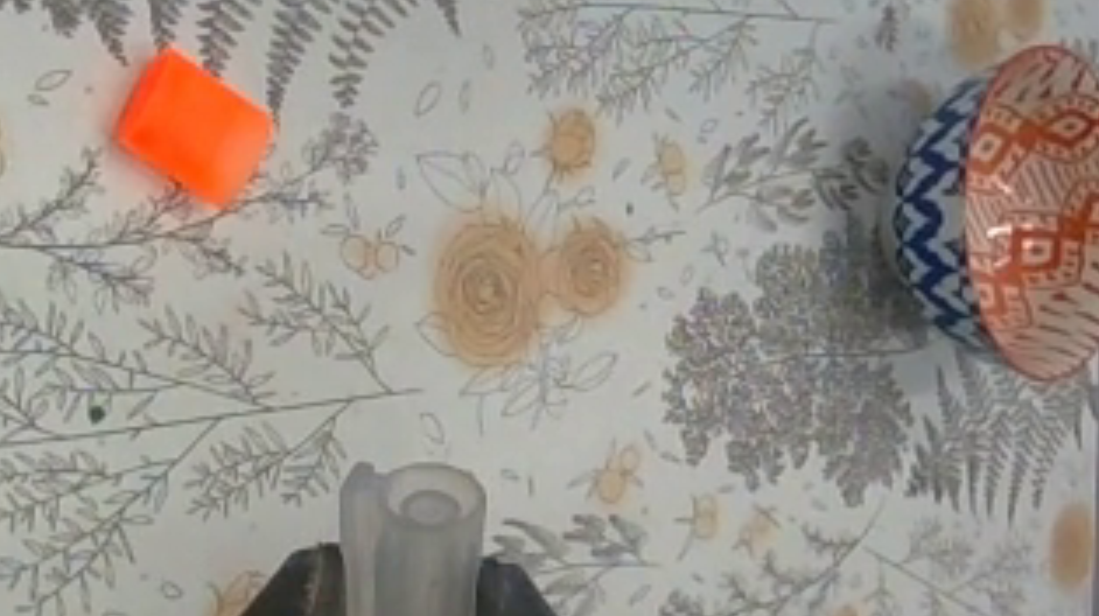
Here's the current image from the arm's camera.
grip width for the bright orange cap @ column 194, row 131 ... 3.4 cm
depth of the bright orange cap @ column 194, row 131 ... 32.0 cm
